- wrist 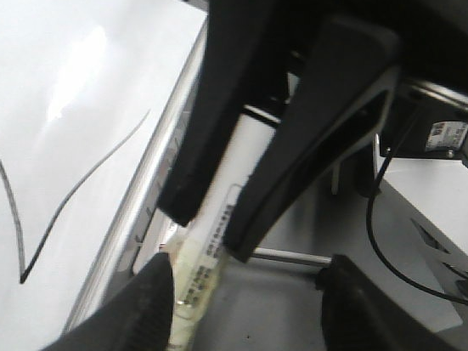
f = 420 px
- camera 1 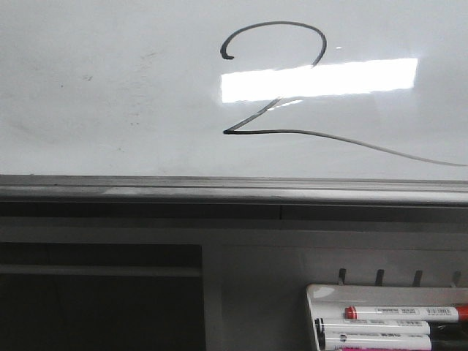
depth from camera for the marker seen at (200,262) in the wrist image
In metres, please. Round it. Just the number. 0.11
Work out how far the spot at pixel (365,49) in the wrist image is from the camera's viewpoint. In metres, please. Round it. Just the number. 0.10
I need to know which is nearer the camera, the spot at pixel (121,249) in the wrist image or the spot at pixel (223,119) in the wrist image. spot at pixel (223,119) in the wrist image
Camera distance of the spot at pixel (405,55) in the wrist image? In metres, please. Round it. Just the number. 0.11
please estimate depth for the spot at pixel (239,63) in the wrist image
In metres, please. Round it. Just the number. 0.11
